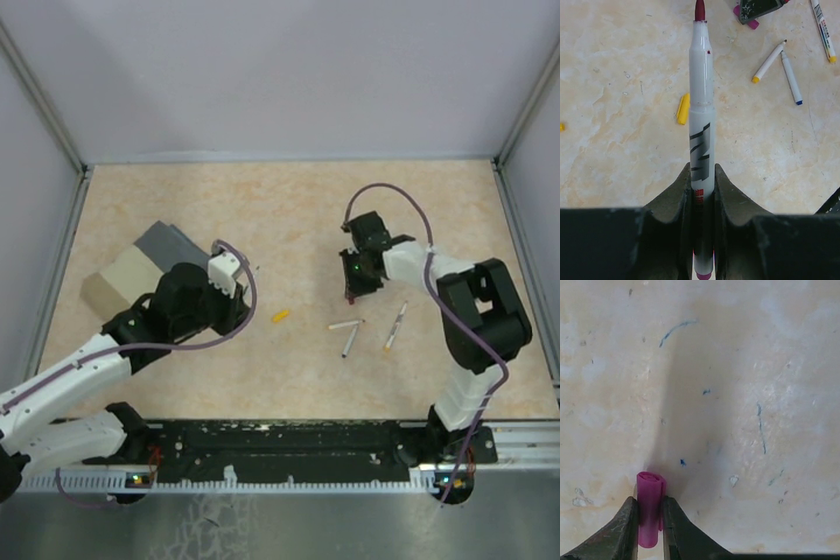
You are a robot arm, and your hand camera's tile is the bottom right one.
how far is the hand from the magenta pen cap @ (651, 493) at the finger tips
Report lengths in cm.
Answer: 1.2 centimeters.
